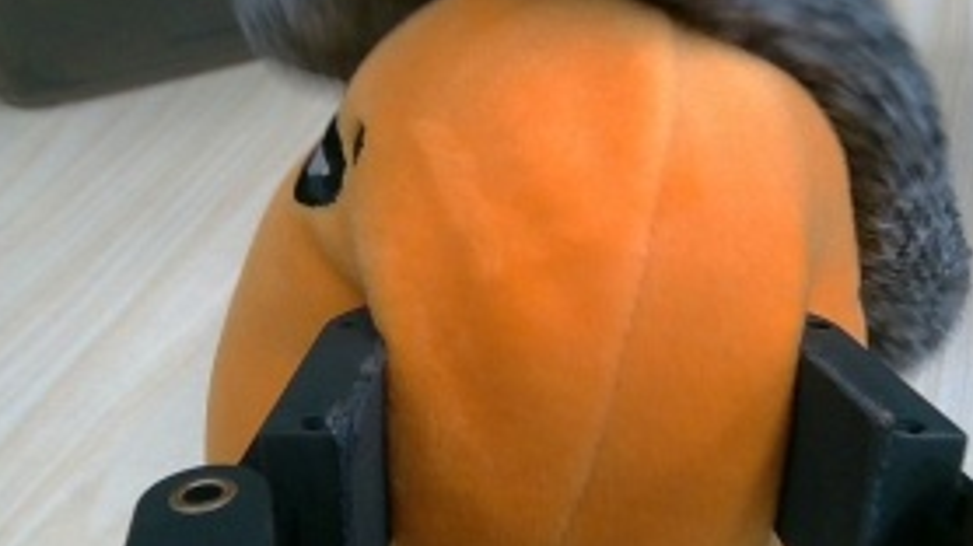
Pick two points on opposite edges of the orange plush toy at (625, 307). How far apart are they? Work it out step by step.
Physical size: about 12.8 cm
Opposite edges: (232, 307), (953, 307)
Size in pixels = 953 - 232 = 721 px
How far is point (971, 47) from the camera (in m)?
0.326
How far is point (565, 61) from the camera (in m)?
0.080
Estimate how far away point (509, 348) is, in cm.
7.7
